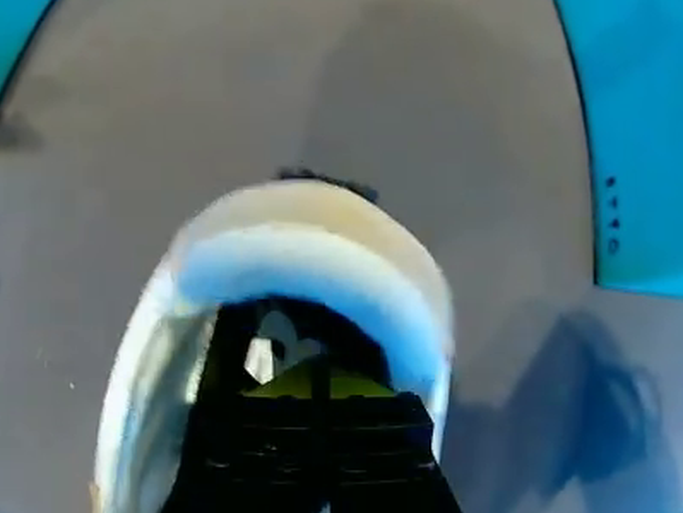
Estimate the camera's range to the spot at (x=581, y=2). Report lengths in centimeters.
18.8 cm.
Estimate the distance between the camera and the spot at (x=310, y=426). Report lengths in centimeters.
7.8 cm.
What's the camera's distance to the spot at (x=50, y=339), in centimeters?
13.8 cm.
